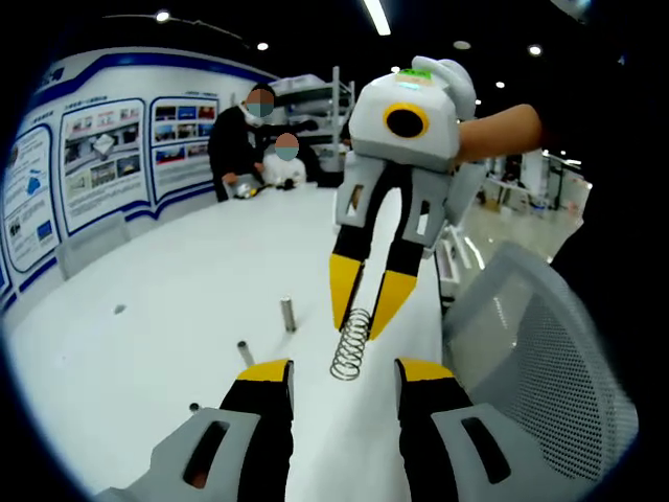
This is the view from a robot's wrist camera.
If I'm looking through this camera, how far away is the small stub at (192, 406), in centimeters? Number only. 12.8
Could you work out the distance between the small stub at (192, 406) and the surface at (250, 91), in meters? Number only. 3.455
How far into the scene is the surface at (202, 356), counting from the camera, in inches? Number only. 9.6
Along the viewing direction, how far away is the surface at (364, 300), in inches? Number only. 14.7
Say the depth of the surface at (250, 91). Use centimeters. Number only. 229.2
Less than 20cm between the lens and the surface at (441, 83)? yes
